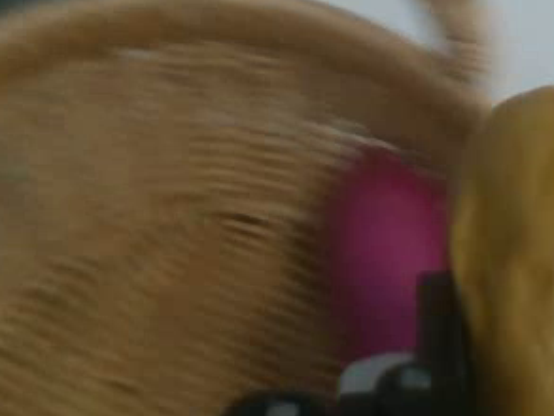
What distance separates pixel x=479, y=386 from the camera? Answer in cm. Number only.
16

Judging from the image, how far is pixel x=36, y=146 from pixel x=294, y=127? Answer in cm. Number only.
9

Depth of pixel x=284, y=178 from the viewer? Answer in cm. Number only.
40

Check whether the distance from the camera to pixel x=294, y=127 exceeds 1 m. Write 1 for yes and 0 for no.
0

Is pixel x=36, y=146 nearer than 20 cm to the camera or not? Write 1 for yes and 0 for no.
0

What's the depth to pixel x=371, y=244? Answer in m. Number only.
0.35

